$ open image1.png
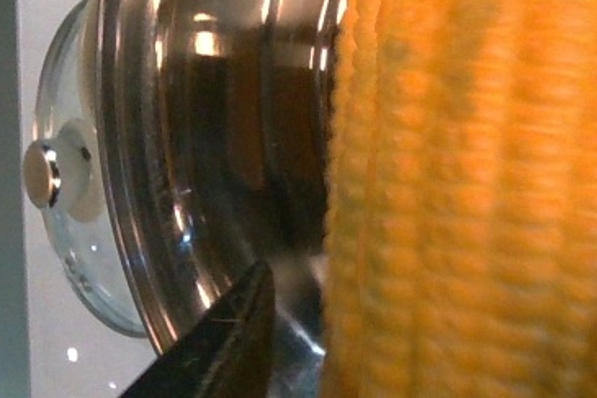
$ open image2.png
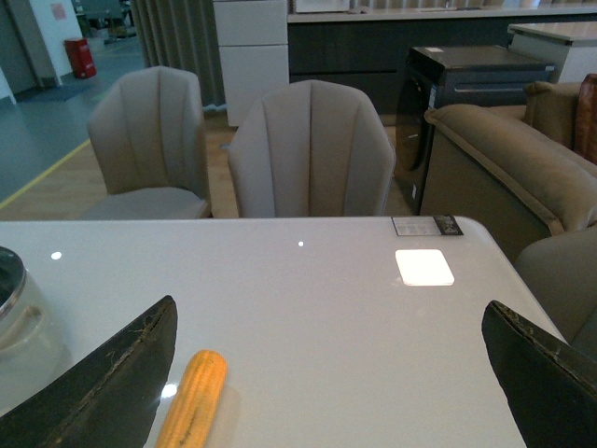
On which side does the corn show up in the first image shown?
right
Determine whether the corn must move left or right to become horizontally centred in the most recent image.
right
